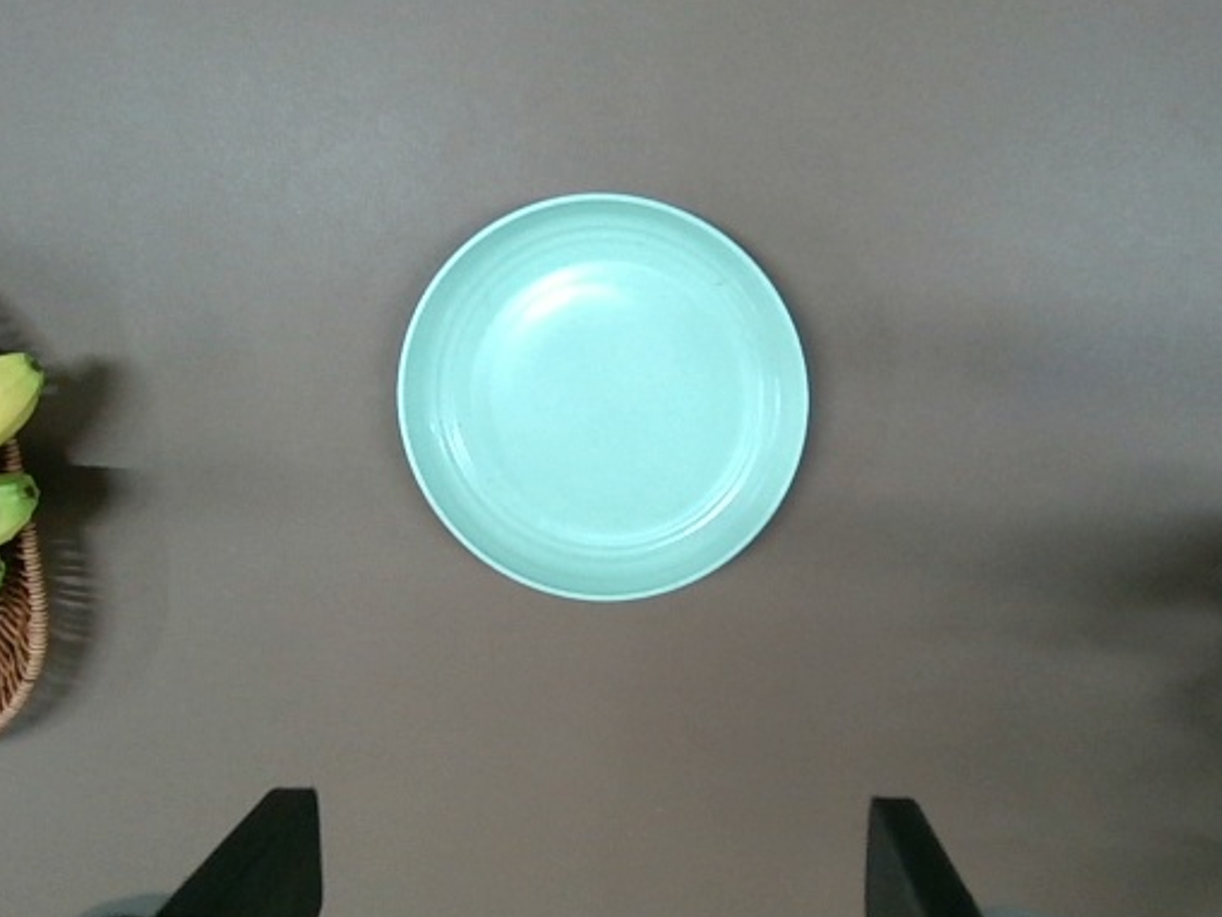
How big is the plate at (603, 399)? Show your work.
Actual size ≈ 20.1 cm
Edges: (397, 398), (810, 398)
Size in the image = 810 − 397 = 413 px
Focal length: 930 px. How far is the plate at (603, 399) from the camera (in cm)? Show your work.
Depth = focal length × actual size / size in the image = 930 × 20.1 / 413 = 45.3 cm
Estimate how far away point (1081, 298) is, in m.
0.459
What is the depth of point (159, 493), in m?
0.494
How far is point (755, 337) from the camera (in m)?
0.455
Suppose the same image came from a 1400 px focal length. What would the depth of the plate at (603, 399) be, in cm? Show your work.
Depth = focal length × actual size / size in the image = 1400 × 20.1 / 413 = 68.1 cm
